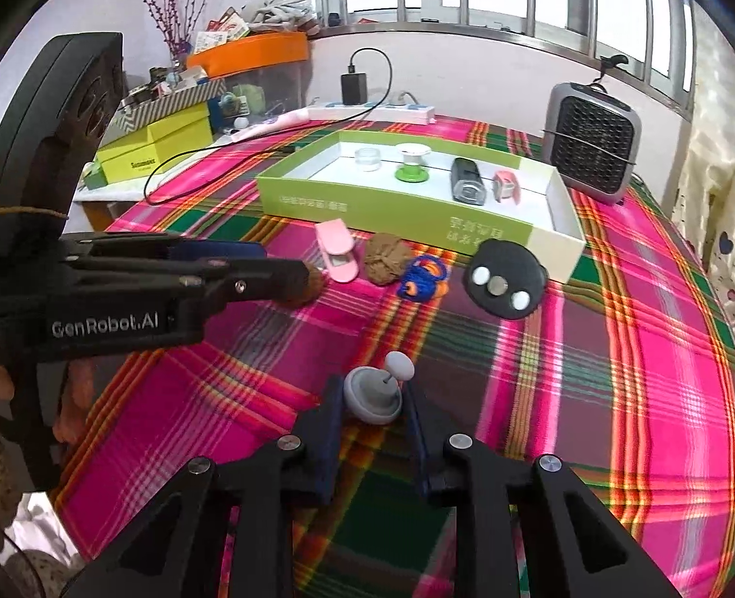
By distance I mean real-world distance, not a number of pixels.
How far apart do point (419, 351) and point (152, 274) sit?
4.61 inches

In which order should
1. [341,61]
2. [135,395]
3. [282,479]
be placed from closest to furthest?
[282,479] → [135,395] → [341,61]

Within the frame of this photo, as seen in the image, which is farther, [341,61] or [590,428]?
[341,61]

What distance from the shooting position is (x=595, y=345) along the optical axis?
0.441 feet

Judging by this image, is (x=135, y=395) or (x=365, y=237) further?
(x=365, y=237)

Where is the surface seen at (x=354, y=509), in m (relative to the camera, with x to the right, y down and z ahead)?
(-0.005, 0.078, 0.092)

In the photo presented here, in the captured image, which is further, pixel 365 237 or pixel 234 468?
pixel 365 237

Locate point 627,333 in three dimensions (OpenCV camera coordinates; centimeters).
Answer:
(16.7, 2.0, 13.7)

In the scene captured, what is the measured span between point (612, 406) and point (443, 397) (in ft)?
0.31

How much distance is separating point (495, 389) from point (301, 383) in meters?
0.09

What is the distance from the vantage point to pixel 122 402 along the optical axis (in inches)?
4.71

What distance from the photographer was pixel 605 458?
91mm

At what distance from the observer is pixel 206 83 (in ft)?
1.27

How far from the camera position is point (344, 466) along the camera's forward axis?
0.10 metres

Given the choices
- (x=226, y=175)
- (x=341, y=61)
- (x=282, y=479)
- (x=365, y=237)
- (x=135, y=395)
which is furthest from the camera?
(x=341, y=61)

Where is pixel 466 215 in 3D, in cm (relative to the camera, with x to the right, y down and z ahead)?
(5.9, -5.0, 16.7)

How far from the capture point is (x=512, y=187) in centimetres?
23.7

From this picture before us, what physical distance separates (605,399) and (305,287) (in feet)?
0.54

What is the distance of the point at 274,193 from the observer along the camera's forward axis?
0.21m

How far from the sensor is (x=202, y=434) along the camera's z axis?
0.11m

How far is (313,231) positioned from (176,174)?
34.4cm

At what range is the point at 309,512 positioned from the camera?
0.09m

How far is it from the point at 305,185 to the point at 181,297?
0.15 meters
